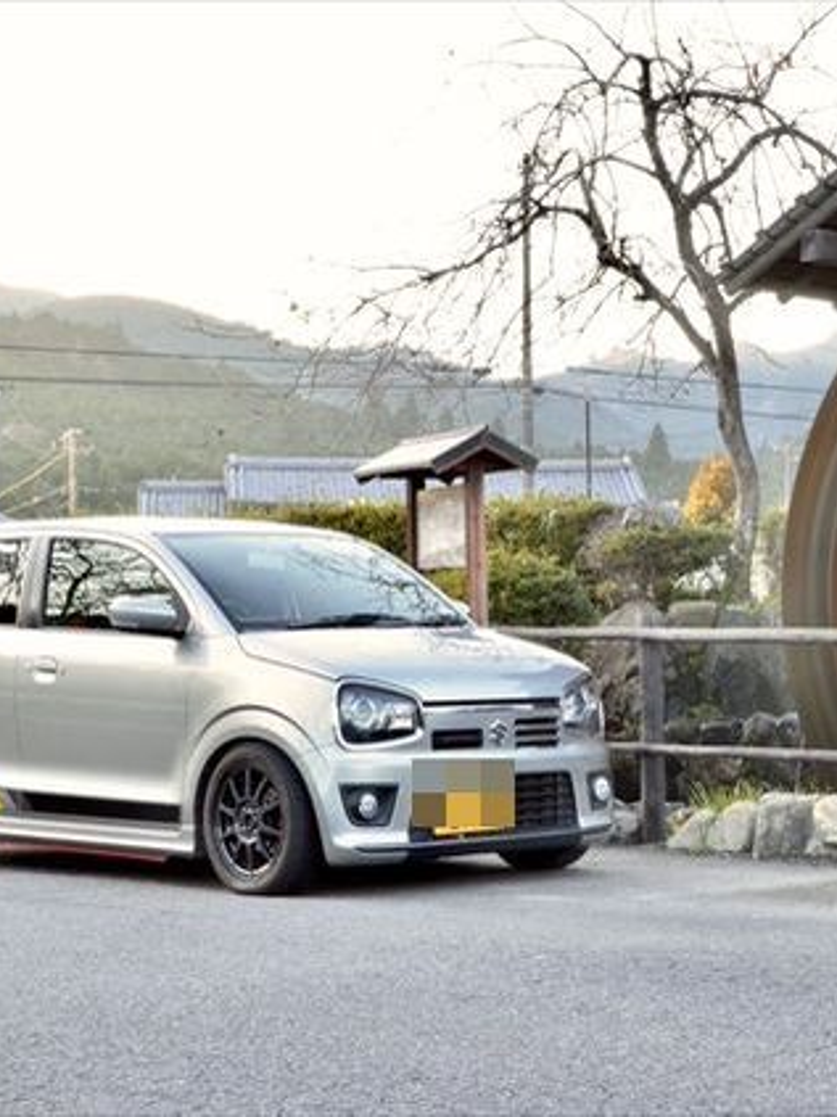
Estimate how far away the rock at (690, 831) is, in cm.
1270.3
